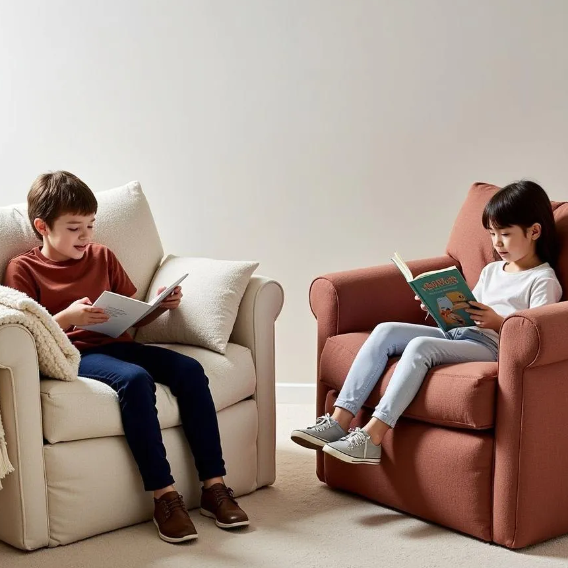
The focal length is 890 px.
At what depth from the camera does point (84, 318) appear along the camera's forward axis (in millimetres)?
2355

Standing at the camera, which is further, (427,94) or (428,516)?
(427,94)

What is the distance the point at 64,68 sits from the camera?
356 cm

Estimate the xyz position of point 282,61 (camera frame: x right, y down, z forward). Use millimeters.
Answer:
(-8, -866, 3474)

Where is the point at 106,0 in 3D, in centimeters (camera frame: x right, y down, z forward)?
(-69, -111, 350)

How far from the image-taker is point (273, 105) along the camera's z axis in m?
3.50

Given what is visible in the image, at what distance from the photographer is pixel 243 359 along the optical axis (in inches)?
103

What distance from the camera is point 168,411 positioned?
2.37 meters

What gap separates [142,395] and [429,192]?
163 centimetres

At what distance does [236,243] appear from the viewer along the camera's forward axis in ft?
11.8

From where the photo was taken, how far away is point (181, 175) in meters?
3.58

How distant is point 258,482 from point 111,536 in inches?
21.2

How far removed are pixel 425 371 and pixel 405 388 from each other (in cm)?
7

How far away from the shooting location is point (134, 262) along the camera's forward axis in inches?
112

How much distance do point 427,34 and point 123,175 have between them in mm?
1309

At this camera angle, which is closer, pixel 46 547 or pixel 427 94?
pixel 46 547

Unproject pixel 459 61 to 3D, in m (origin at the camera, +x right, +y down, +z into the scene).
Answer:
(0.66, -0.83, 3.34)

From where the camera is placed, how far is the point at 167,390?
2396 millimetres

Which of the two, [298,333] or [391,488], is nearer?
[391,488]

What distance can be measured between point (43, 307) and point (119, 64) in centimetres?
164

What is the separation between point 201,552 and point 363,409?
61 cm
